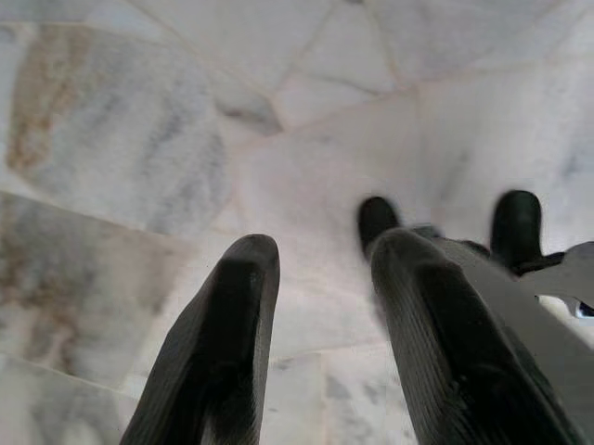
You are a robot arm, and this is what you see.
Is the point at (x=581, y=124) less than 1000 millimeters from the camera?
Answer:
yes
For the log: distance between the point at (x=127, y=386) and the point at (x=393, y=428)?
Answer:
~512 millimeters
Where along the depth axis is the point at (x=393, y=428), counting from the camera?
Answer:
~680 millimeters
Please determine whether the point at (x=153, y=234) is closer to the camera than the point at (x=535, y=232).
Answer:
no
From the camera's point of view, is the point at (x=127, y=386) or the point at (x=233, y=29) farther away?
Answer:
the point at (x=127, y=386)
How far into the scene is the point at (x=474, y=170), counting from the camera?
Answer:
~611 millimeters
